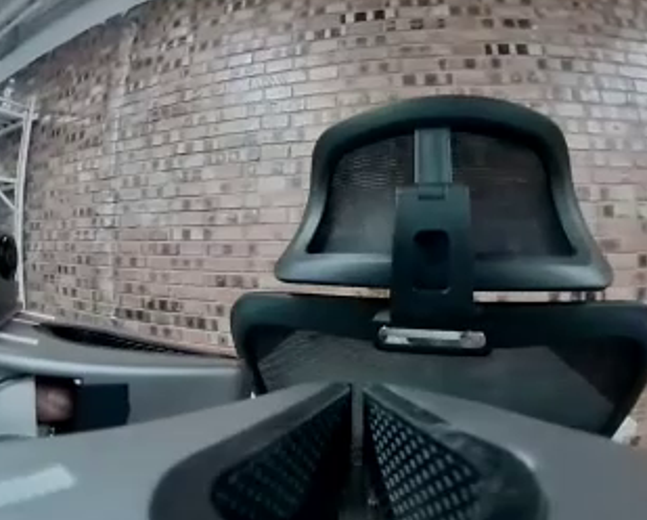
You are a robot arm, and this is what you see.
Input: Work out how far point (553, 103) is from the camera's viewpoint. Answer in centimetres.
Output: 83.7cm
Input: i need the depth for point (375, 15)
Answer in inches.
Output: 38.7in
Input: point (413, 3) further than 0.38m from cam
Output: yes
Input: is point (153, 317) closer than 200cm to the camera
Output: yes
